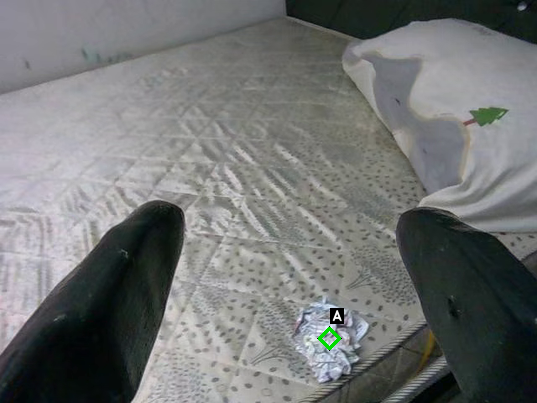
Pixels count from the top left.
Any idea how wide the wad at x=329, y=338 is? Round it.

Looks like 7 cm.

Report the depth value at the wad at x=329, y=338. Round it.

It's about 39 cm away.

